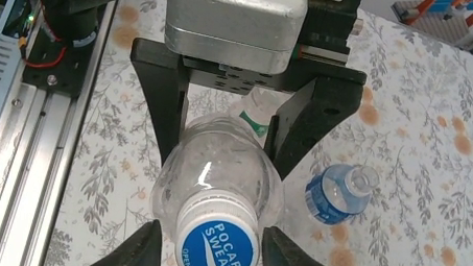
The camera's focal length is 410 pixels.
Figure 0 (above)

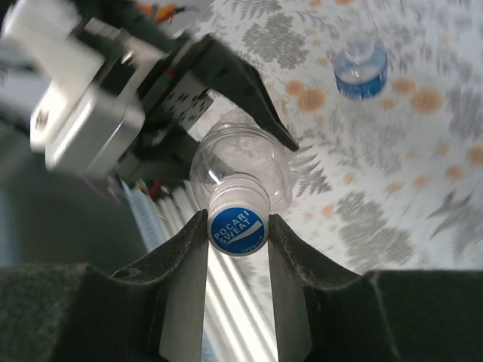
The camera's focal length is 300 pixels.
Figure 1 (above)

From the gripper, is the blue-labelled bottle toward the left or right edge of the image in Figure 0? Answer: Right
